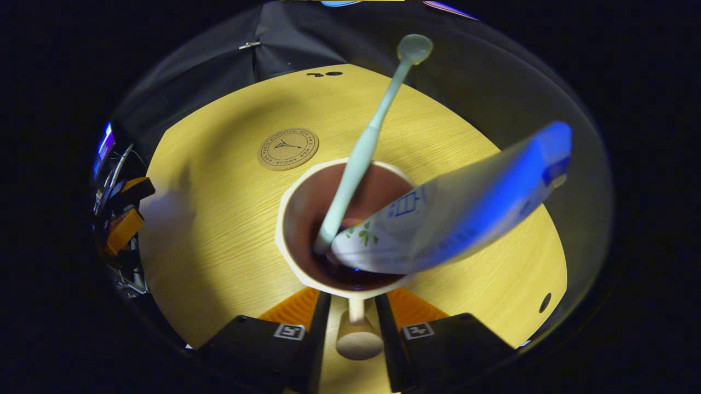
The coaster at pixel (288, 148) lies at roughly 24 centimetres from the camera.
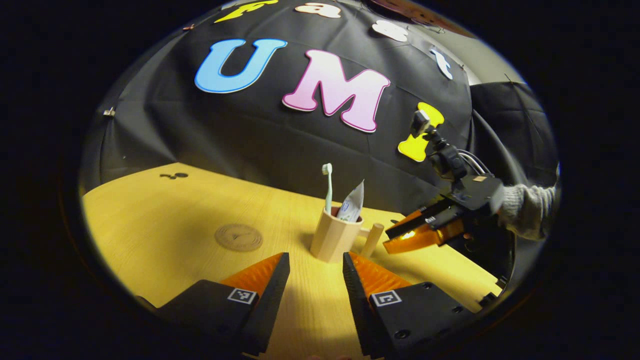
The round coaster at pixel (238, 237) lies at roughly 26 centimetres from the camera.
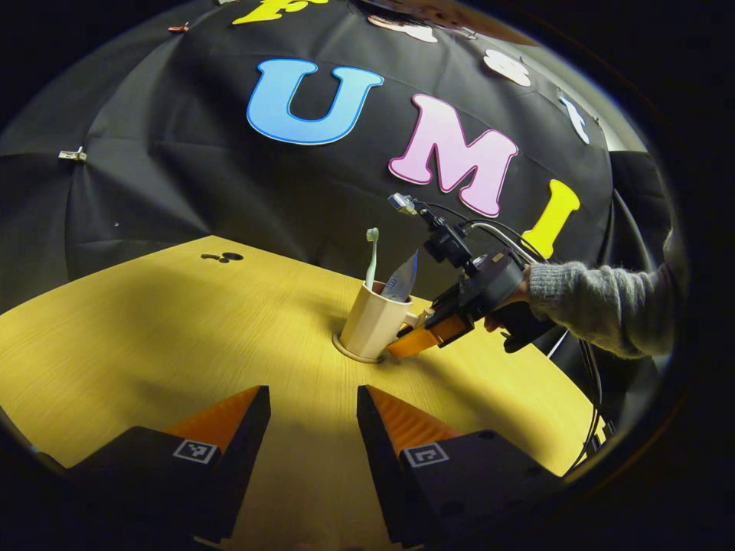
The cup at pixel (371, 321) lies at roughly 32 centimetres from the camera.
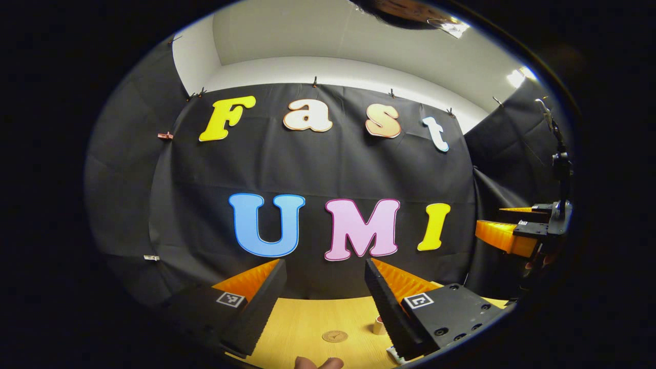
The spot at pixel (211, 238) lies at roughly 61 centimetres from the camera.
